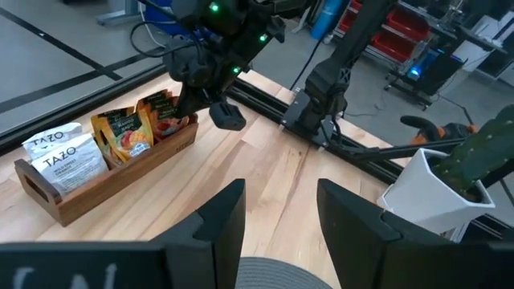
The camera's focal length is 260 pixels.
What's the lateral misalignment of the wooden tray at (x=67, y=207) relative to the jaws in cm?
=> left by 24.0 centimetres
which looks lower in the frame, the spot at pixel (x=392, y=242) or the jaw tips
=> the spot at pixel (x=392, y=242)
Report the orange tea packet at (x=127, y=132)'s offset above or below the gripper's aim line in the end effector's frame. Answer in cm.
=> down by 5.4 centimetres
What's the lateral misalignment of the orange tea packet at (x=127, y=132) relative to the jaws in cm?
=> left by 20.5 centimetres
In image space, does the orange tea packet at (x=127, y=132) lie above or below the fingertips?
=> above
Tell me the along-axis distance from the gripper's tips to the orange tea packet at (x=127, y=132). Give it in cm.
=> ~26.8 centimetres
